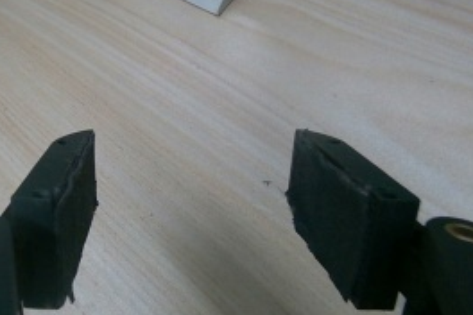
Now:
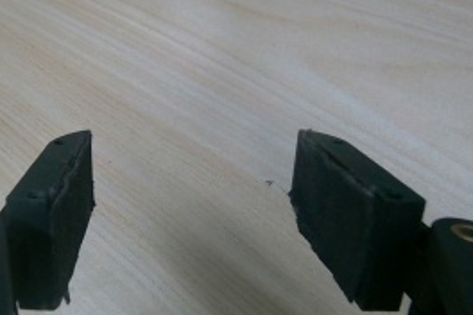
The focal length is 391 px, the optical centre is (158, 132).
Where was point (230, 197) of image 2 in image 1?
[283, 269]
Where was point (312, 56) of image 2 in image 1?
[379, 112]
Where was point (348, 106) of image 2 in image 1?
[420, 174]
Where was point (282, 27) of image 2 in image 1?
[345, 76]
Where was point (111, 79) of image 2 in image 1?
[156, 121]
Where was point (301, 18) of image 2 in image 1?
[367, 67]
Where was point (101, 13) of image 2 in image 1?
[146, 46]
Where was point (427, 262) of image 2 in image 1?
on the gripper
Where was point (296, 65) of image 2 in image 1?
[360, 121]
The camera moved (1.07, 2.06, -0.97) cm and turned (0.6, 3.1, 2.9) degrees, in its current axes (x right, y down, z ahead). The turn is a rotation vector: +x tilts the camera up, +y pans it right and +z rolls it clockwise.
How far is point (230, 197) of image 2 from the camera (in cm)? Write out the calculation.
Match in image 1: (283, 269)
Lens distortion: small
Corrected for the turn = (283, 269) rotated by (-0.6, -3.1, -2.9) degrees = (267, 265)
Parallax in y = 265 − 197 = 68 px
Pixels from centre = 265 − 132 = 133 px
Depth = (focal length × move down − pixels from centre × move ahead) ÷ parallax = (391 × 2.06 − 133 × (-0.97)) ÷ 68 = (805.46 − (-129.01)) ÷ 68 = 934.47 ÷ 68 = 13.7 cm
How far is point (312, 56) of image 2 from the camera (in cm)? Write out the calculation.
Match in image 1: (379, 112)
Lens distortion: small
Corrected for the turn = (379, 112) rotated by (-0.6, -3.1, -2.9) degrees = (351, 106)
Parallax in y = 106 − 56 = 50 px
Pixels from centre = 106 − 132 = -26 px
Depth = (focal length × move down − pixels from centre × move ahead) ÷ parallax = (391 × 2.06 − (-26) × (-0.97)) ÷ 50 = (805.46 − 25.22) ÷ 50 = 780.24 ÷ 50 = 15.6 cm
